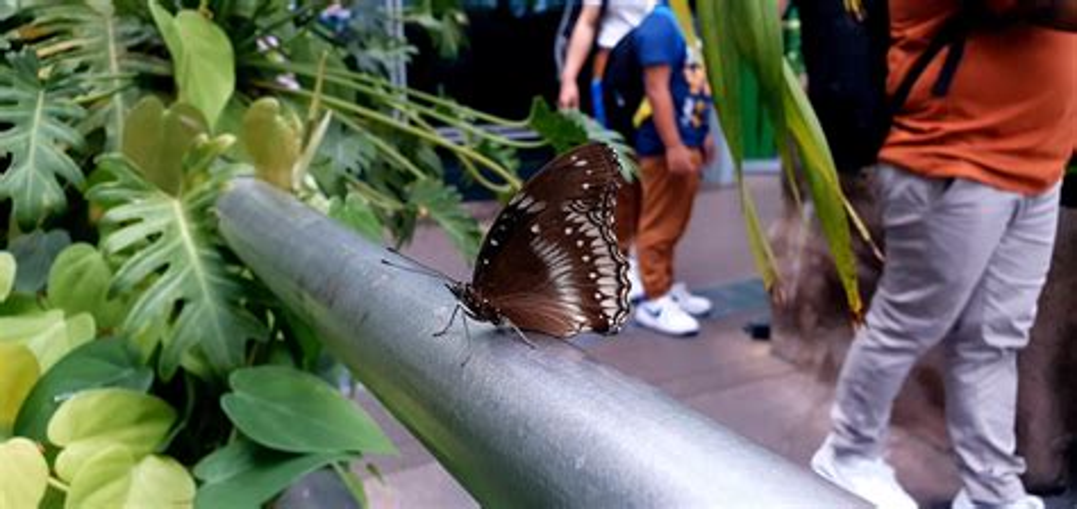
Query: camera to the yellow-green leaf blade at (107, 426) distance pls
[inches] Reply in plain English.
Result: That's 31.2 in.
